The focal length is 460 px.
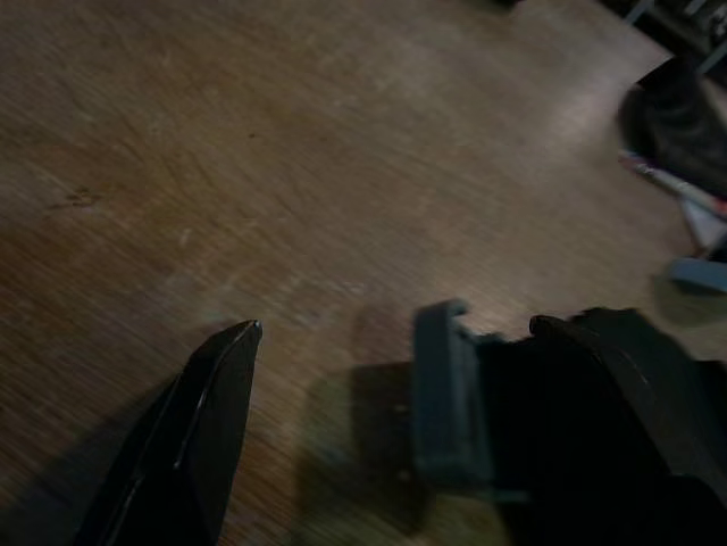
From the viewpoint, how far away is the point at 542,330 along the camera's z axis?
0.10 meters

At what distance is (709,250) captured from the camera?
23.2 cm

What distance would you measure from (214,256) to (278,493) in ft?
0.22

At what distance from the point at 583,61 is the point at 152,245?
0.30 metres

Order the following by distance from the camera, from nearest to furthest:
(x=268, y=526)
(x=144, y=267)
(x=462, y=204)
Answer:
1. (x=268, y=526)
2. (x=144, y=267)
3. (x=462, y=204)

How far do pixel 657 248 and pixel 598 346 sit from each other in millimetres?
171

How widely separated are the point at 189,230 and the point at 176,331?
0.03 m

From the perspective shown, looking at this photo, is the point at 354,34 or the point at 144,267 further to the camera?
the point at 354,34

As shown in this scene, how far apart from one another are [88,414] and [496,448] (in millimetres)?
91

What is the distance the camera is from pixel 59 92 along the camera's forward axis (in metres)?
0.15

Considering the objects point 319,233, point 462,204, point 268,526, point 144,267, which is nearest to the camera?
point 268,526

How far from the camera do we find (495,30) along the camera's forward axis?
283mm

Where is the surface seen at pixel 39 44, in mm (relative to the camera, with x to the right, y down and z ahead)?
(-109, -74, 155)

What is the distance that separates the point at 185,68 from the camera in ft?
0.56

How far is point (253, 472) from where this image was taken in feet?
0.35

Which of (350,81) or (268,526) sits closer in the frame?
(268,526)

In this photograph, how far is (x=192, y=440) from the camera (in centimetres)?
6.8

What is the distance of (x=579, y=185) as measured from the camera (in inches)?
9.00

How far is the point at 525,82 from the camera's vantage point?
10.32 inches

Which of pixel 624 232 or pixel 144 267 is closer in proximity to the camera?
pixel 144 267

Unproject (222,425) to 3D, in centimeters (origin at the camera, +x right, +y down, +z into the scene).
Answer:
(-2.5, 2.8, 8.1)

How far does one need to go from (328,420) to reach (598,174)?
0.20m

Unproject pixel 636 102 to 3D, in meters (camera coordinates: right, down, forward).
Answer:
(0.176, -0.106, 0.300)
